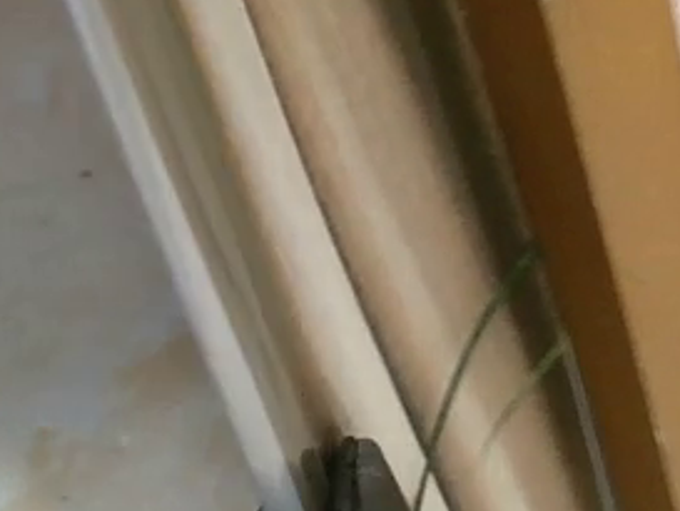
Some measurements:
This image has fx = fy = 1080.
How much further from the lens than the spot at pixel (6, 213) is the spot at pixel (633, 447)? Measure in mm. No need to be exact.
39
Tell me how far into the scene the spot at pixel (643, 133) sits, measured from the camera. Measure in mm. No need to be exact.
153
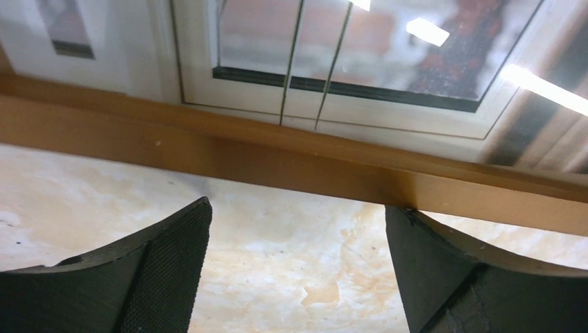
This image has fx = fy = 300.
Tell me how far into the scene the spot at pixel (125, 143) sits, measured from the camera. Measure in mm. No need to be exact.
114
